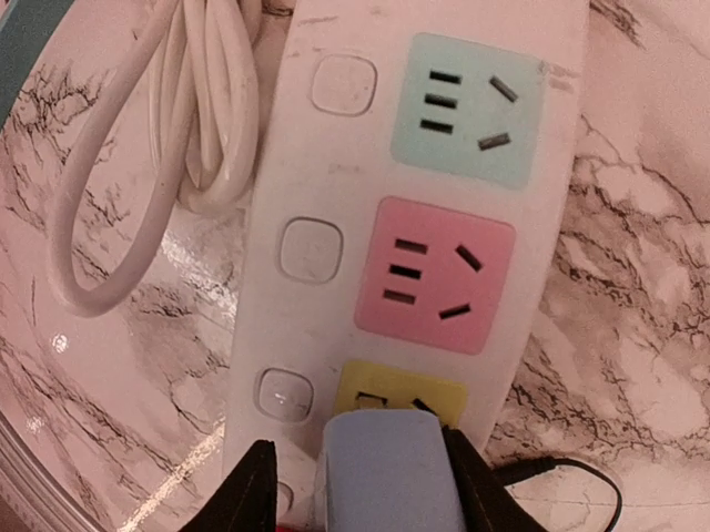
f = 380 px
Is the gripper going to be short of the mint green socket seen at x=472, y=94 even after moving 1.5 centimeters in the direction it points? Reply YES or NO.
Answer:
YES
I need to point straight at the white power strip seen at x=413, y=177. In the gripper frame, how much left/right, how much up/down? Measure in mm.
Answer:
15 millimeters right; 67 millimeters up
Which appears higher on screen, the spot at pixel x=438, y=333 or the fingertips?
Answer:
The spot at pixel x=438, y=333
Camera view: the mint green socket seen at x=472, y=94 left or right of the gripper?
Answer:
Right
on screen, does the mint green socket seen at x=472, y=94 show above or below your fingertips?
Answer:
Above
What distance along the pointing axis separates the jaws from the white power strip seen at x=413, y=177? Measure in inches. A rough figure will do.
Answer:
1 inch
